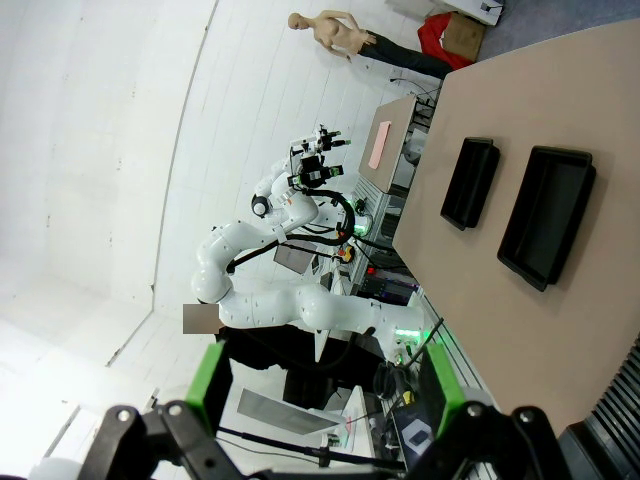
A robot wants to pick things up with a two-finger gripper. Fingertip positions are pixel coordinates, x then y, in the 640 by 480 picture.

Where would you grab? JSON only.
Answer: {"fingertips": [[569, 175], [578, 143]]}

